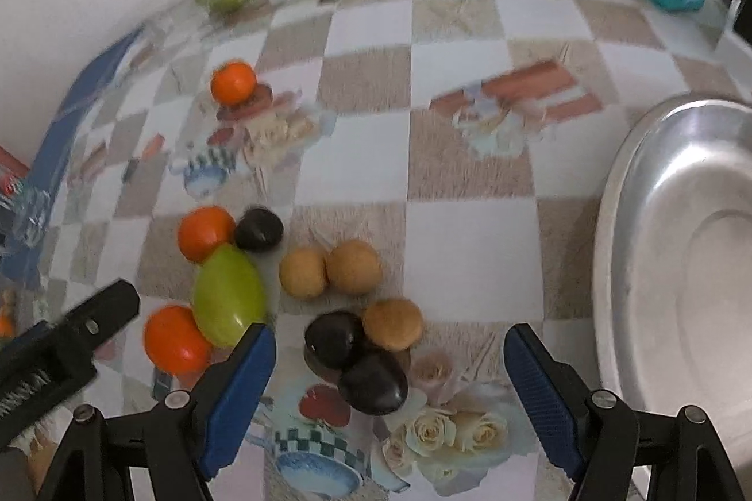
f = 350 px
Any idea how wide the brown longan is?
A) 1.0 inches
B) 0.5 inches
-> A)
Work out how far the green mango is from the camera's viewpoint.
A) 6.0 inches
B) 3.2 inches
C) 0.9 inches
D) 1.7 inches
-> A)
